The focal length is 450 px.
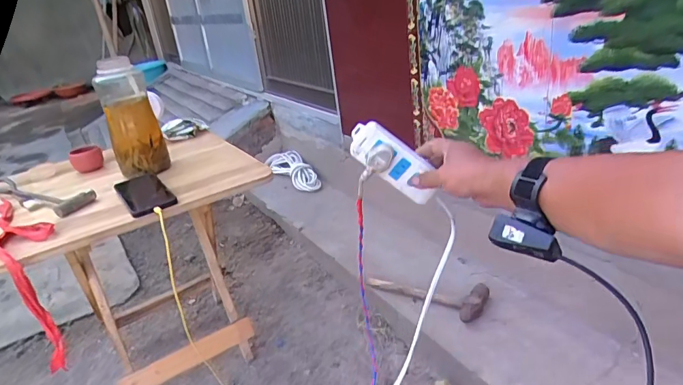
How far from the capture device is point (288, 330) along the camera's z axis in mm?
1164

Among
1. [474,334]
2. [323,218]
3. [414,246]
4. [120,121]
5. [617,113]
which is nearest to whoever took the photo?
[617,113]

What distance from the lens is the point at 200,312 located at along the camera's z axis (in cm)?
127.6

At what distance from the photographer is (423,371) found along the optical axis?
1.02m

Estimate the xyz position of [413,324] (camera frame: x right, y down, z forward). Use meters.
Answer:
(0.171, 0.313, 1.059)

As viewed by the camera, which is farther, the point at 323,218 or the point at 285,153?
the point at 285,153

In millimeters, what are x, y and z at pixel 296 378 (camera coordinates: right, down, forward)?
(-102, 424, 1019)

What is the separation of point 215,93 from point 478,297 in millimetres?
1932

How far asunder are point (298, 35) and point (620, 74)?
120.2 centimetres

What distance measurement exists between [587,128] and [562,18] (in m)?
0.21

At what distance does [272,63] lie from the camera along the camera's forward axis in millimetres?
1979

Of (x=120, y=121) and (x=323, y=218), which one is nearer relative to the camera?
(x=120, y=121)

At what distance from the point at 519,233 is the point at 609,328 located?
623 mm

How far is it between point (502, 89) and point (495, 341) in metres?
0.54

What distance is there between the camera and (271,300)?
128.9 centimetres

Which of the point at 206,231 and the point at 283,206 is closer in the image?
the point at 206,231

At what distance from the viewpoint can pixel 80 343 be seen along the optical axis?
4.040 ft

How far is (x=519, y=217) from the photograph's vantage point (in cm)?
48.9

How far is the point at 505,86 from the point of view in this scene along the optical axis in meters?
0.95

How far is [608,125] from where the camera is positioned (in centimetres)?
79.0

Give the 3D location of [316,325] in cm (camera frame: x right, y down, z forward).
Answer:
(-6.5, 34.4, 115.7)

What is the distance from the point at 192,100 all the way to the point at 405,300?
1968 mm

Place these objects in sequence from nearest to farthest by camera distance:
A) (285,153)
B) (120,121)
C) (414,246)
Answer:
(120,121), (414,246), (285,153)
